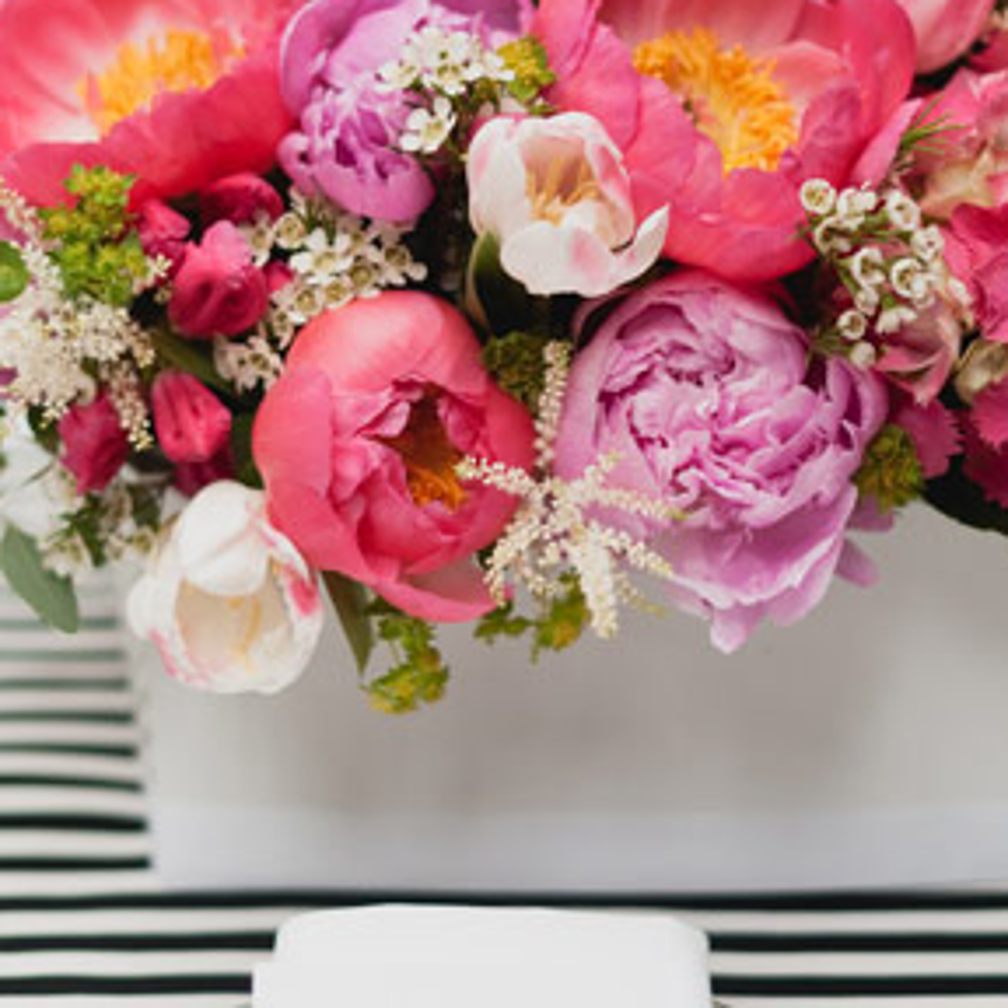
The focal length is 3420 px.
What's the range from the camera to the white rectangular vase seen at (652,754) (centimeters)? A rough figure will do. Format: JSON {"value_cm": 104}
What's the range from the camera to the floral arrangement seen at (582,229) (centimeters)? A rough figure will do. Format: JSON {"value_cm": 91}
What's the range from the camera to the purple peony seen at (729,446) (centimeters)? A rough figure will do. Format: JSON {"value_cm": 93}
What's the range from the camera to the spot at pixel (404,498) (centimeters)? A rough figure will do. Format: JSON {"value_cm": 93}
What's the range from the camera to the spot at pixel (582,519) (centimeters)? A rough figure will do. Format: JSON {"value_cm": 94}
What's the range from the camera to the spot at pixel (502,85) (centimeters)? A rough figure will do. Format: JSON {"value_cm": 94}
